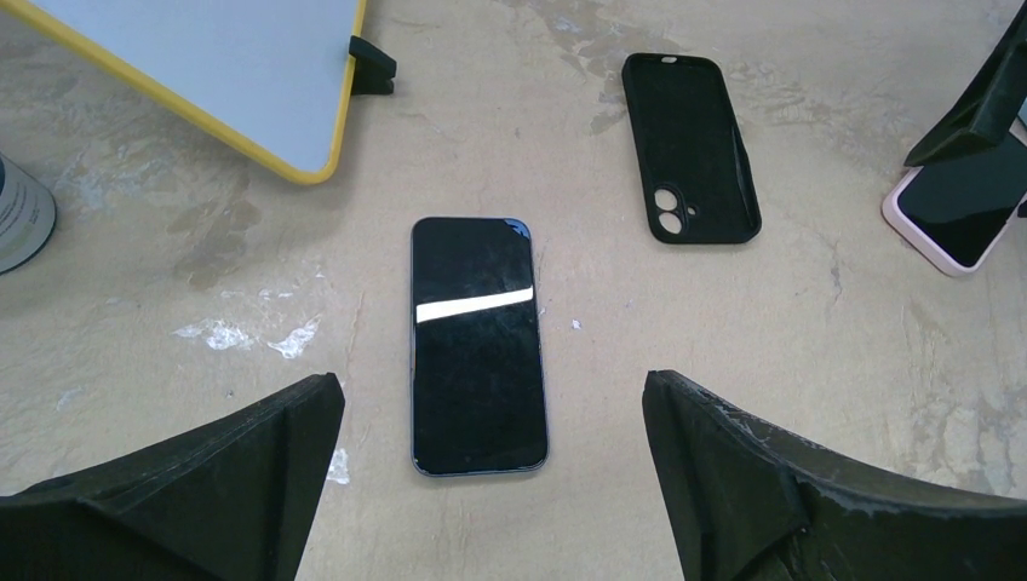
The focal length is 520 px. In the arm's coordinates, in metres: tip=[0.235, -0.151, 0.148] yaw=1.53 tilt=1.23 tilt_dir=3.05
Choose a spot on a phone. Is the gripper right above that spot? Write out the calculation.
Phone: pixel (480, 430)
Spot straight below the gripper: (467, 440)
Error right in the picture ≈ 0.007 m
Error up in the picture ≈ 0.005 m
Picture right, in the arm's axes = (cos(yaw), sin(yaw)) = (cos(1.53), sin(1.53)) = (0.041, 0.999)
Picture up, in the arm's axes = (-sin(yaw), cos(yaw)) = (-0.999, 0.041)
Move = error right × picture right + error up × picture up = 0.007 × (0.041, 0.999) + 0.005 × (-0.999, 0.041) = (-0.005, 0.007) m
Target = tip + move = (0.235, -0.151) + (-0.005, 0.007) = (0.230, -0.144) m
Length of the move = √((-0.005)² + 0.007²) = 0.009 m
Lined up (within 0.02 m)? 0.009 < 0.02, so yes
